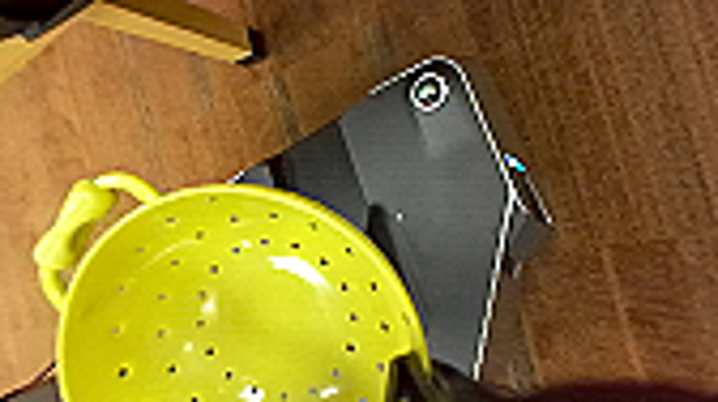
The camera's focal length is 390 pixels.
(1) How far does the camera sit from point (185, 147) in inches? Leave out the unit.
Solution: 51.2
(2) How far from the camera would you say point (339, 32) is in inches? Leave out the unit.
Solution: 37.8
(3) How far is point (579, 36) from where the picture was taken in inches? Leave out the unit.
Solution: 28.4
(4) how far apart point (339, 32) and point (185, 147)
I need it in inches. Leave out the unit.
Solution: 26.7
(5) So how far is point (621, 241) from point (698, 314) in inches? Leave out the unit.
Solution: 6.7
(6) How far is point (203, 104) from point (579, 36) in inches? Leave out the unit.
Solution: 41.1
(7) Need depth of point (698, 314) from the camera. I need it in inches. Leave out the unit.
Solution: 26.9
